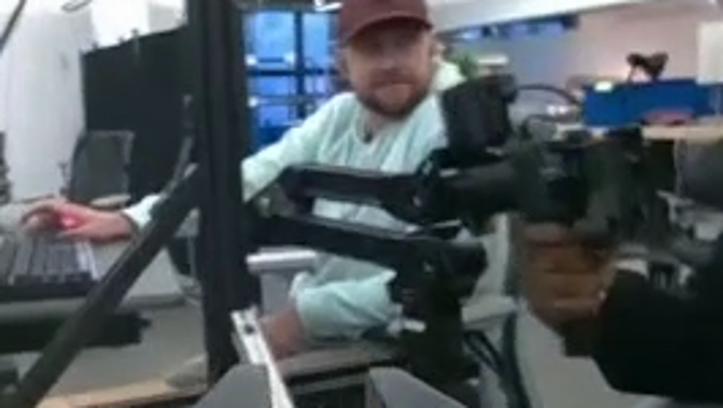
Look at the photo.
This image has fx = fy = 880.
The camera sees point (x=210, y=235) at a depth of 0.793 m.
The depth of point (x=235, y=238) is 0.800 m.
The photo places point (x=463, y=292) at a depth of 0.936 m.
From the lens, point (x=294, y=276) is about 1.706 m away.
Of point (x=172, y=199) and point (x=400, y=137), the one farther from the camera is point (x=400, y=137).
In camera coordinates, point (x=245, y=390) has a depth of 0.097 m.
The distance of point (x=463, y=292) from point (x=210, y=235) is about 0.287 m.
